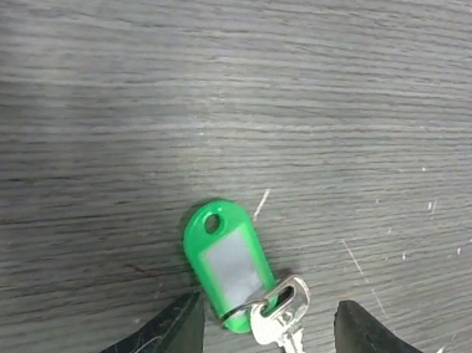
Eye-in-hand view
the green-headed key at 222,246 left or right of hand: Left.
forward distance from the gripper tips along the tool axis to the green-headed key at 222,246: 0.3 inches.
